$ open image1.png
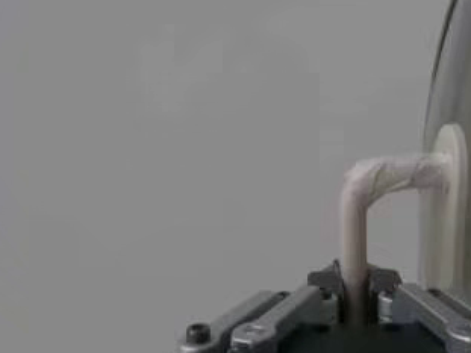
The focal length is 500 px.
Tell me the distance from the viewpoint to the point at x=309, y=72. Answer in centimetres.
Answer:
47.7 centimeters, roughly.
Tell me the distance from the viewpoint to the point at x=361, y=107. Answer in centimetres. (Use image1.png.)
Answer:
Looks like 47.4 centimeters.
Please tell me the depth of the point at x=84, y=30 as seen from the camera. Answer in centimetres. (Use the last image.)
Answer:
49.5 centimeters from the camera.
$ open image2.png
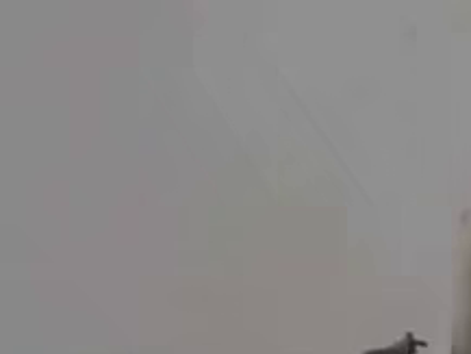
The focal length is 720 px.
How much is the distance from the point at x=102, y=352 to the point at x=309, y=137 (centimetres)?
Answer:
Around 23.4 centimeters, point to point.
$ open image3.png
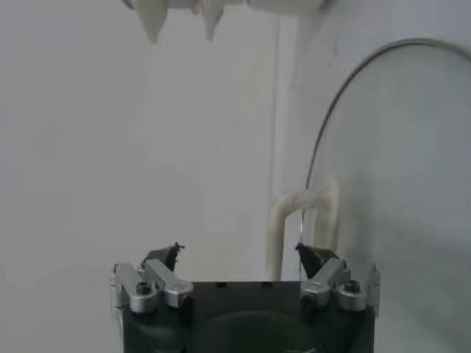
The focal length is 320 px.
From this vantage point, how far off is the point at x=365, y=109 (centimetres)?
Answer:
Somewhere near 24.8 centimeters.
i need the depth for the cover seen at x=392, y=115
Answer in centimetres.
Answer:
Its depth is about 21.3 centimeters.
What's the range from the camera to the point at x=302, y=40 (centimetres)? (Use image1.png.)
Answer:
It's about 47.6 centimeters away.
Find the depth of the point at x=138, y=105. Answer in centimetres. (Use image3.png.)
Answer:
The point at x=138, y=105 sits about 59.1 centimeters away.
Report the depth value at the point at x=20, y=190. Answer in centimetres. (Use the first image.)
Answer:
Looks like 50.8 centimeters.
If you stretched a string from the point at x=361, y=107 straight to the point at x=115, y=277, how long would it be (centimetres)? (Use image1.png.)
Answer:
Straight line: 28.9 centimeters.
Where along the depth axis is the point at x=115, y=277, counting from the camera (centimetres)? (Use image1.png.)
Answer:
Depth: 50.9 centimeters.
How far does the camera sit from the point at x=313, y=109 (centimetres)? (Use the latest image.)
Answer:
Looks like 39.5 centimeters.
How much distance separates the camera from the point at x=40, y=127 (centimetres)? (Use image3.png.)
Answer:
56.7 centimeters, roughly.
